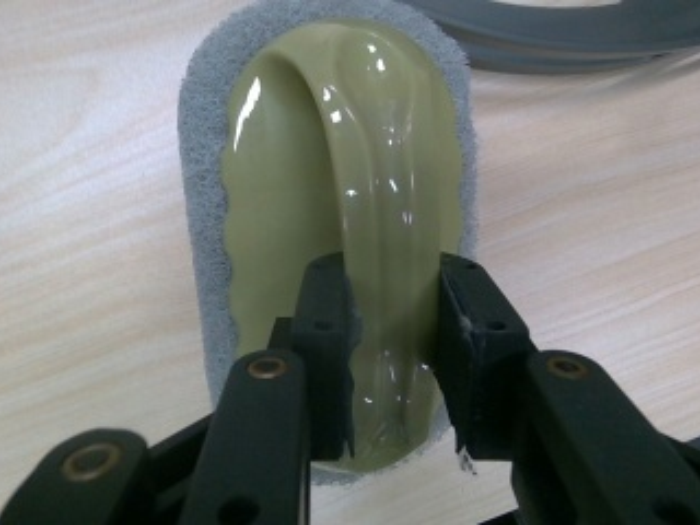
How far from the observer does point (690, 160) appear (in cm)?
22.0

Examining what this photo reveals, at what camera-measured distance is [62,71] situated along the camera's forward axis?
179 mm

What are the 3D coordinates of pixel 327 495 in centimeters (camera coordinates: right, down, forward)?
(-1.1, 11.3, 22.9)

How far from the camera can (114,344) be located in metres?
0.201

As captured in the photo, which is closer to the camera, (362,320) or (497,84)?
(362,320)

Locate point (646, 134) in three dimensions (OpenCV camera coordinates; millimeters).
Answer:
(134, -58, 215)

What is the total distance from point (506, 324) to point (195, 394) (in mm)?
170

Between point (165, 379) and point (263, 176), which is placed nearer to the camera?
point (263, 176)

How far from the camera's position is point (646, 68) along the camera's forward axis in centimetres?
20.9

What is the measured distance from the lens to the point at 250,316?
127 mm

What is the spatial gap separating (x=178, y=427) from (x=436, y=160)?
17.7 centimetres

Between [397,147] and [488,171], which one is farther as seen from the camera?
[488,171]

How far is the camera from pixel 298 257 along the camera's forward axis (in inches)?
4.49

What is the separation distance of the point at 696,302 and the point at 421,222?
0.696 feet

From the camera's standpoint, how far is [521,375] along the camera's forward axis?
0.249 ft

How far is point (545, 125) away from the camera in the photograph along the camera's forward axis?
20.8 centimetres

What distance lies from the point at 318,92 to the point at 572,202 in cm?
16.6

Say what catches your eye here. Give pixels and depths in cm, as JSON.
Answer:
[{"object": "glossy olive-green handle", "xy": [379, 197], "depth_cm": 9.3}, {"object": "shelf", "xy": [624, 27], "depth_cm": 20.3}]
